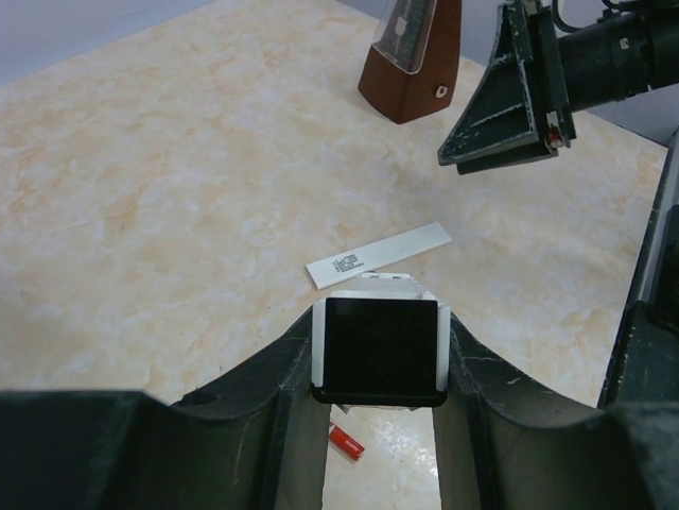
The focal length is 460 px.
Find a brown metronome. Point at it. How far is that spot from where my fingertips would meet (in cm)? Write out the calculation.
Where the fingertips would meet: at (379, 314), depth ≈ 14.9 cm
Brown metronome: at (407, 80), depth ≈ 54.8 cm
Forward = object depth − fingertip depth = 54.8 − 14.9 = 39.9 cm
Right of the fingertips ≈ 3.4 cm
Down from the fingertips ≈ -22.8 cm
Straight-line distance = √(forward² + right² + down²) = √(39.9² + 3.4² + (-22.8)²) = 46.1 cm
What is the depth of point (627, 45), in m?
0.303
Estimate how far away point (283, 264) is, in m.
0.423
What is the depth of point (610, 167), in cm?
60.3
